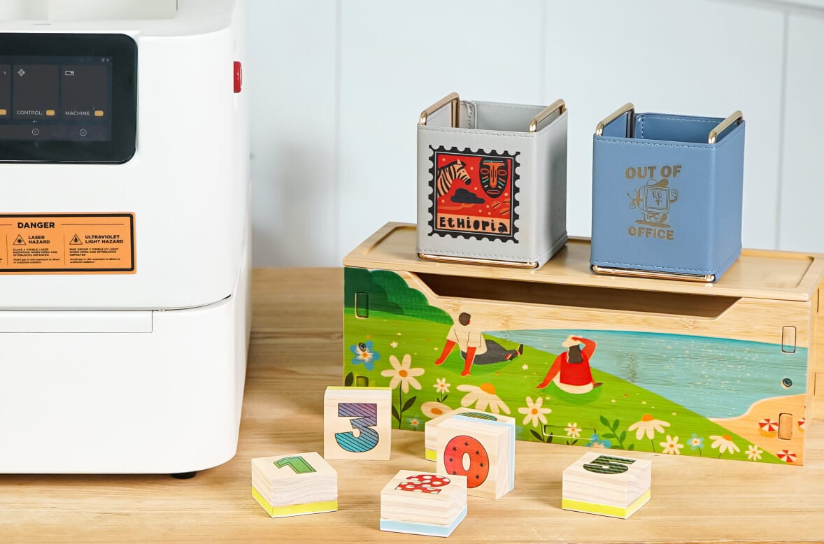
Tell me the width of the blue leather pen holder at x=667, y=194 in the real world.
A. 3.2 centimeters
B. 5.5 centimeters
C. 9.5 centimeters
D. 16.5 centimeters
C
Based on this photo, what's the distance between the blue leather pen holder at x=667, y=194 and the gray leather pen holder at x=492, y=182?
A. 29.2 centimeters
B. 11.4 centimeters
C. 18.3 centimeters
B
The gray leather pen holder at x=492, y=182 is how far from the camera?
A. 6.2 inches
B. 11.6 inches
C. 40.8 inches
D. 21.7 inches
C
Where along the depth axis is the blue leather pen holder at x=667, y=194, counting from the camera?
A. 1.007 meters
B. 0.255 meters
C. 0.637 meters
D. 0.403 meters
A
